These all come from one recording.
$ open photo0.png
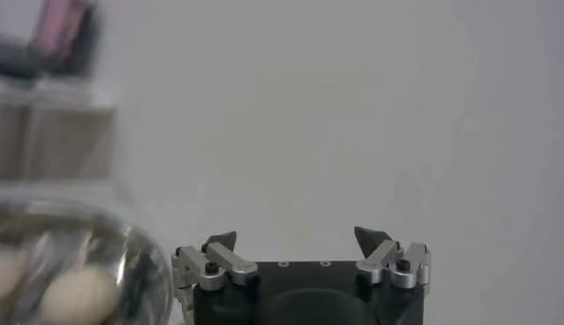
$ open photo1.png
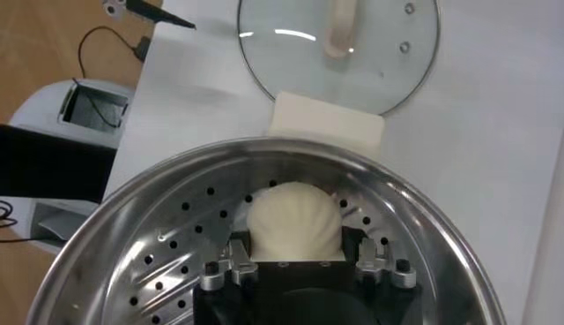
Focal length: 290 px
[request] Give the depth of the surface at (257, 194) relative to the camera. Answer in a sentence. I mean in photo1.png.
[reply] As far as I can tell, the surface at (257, 194) is 25 centimetres from the camera.
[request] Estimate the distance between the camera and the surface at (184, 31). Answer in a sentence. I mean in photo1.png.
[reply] The z-distance from the camera to the surface at (184, 31) is 41 centimetres.
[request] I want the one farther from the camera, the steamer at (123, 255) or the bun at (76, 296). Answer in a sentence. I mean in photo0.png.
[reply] Depth comparison of the steamer at (123, 255) and the bun at (76, 296): the farther is the steamer.
